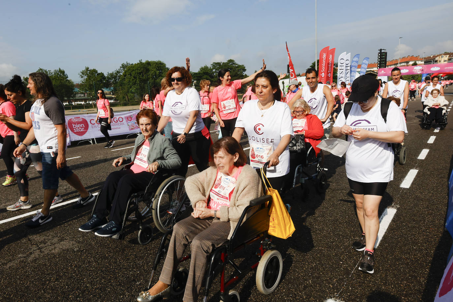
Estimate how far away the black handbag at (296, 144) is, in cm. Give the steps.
Edges: (297, 134), (297, 153)
Actual size ≈ 28.4 cm
Size in pixels = 153 - 134 = 19 px
Focal length ≈ 290 px
Depth = focal length × actual size / size in pixels = 290 × 28.4 / 19 = 433.5 cm
